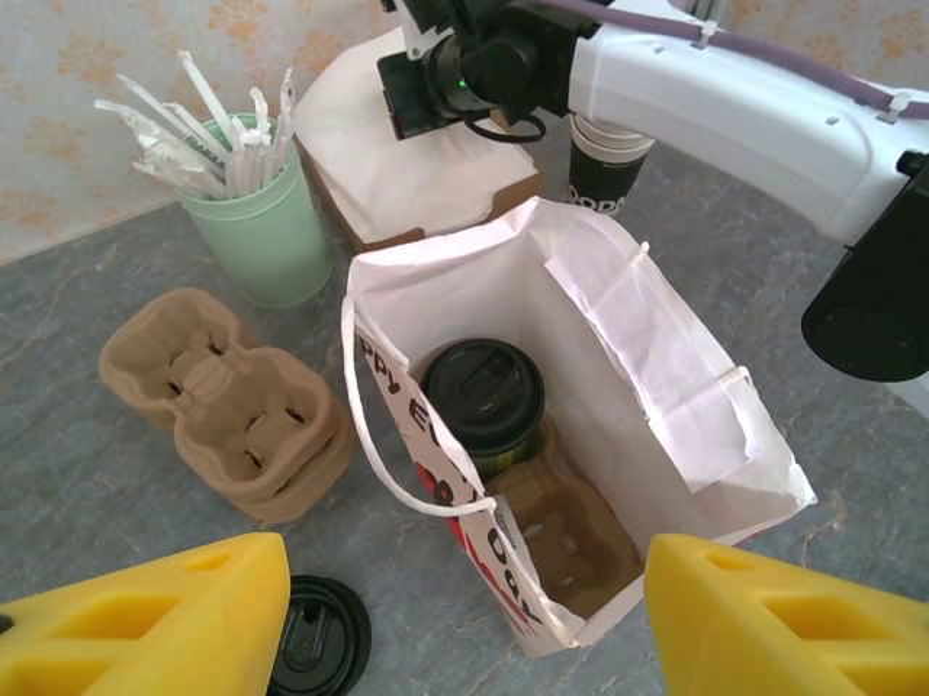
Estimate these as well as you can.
1. Which object has less sideways clearance from the picture's left border, the brown cardboard carrier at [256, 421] or the black lid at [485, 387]?
A) the black lid B) the brown cardboard carrier
B
2. Facing the lens head-on, would the brown cardboard carrier be off to your left or right?
A) left B) right
B
